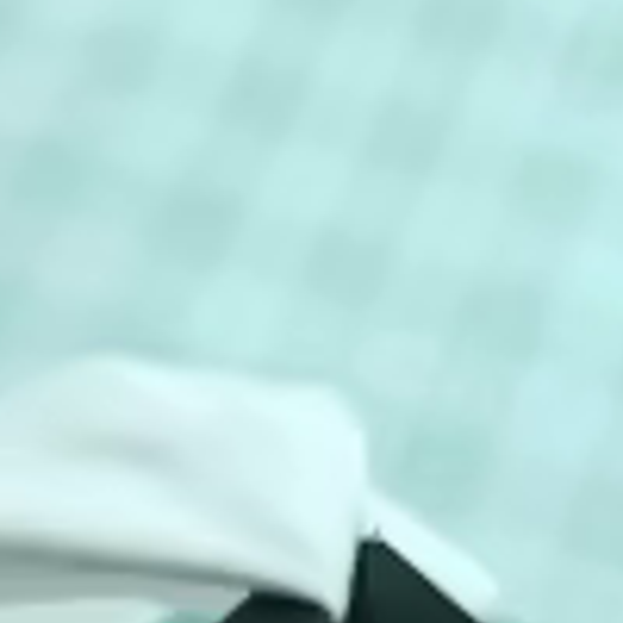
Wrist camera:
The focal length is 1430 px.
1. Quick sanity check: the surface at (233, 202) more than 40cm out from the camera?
yes
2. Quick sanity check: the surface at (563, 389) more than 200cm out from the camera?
no
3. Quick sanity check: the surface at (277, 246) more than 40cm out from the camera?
yes
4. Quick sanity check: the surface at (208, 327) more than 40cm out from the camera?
yes
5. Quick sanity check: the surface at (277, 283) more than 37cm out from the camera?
yes
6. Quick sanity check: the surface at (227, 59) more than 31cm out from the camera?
yes
